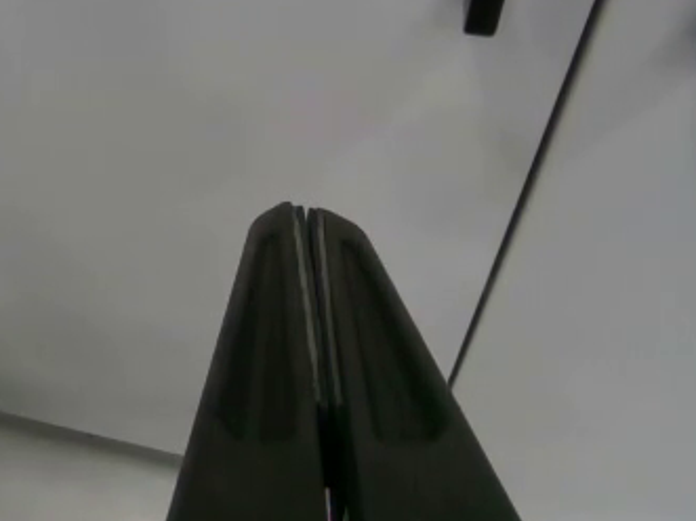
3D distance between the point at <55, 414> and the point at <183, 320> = 260 millimeters
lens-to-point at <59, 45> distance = 282 millimeters
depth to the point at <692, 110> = 281 millimeters
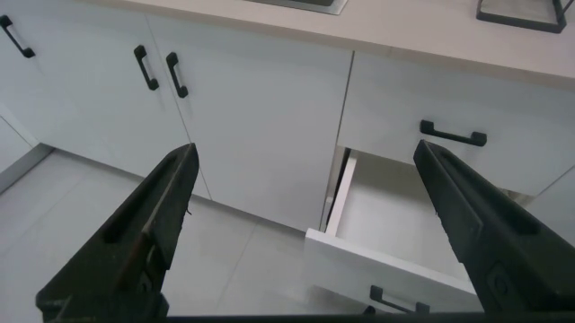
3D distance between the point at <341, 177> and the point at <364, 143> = 141 millimeters
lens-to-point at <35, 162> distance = 1123 millimeters
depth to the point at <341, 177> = 674 millimeters
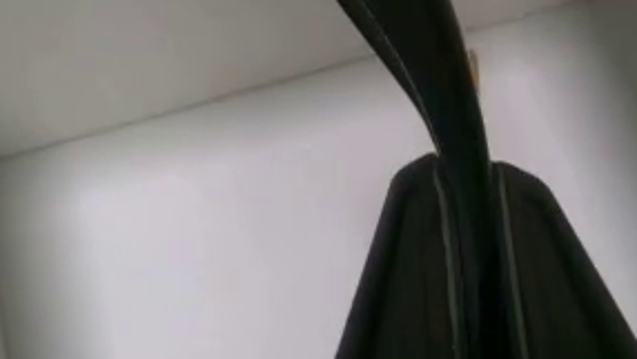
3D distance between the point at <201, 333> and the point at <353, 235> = 61 millimeters
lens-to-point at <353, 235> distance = 258 millimeters
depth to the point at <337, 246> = 257 millimeters
